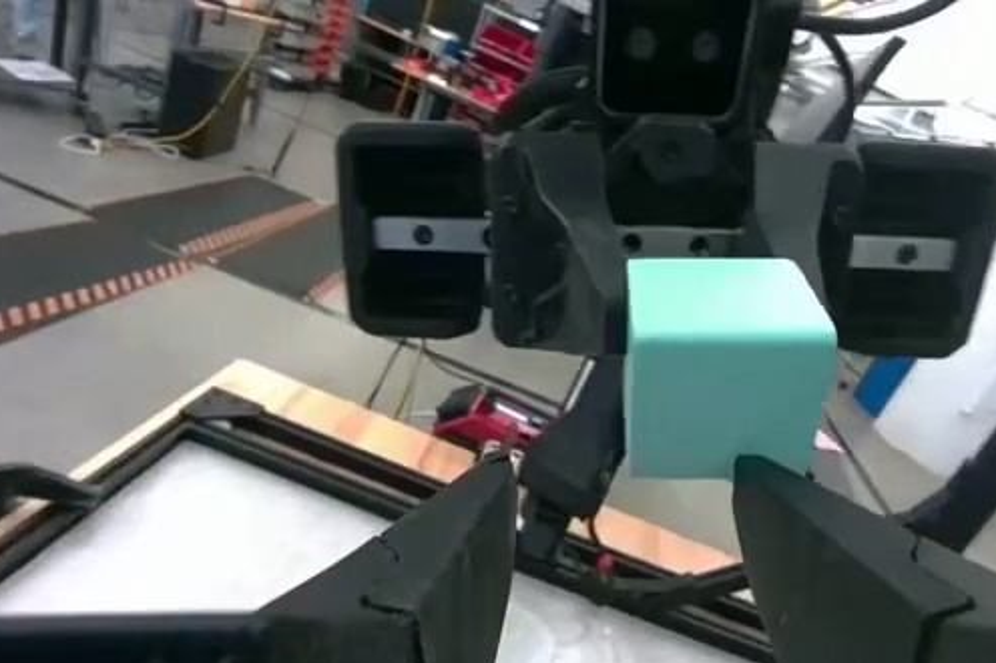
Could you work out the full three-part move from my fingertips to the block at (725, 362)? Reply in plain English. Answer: Your fingertips get to the block at (725, 362) if you move the hand 12 mm to the right, 24 mm up and 9 mm back.
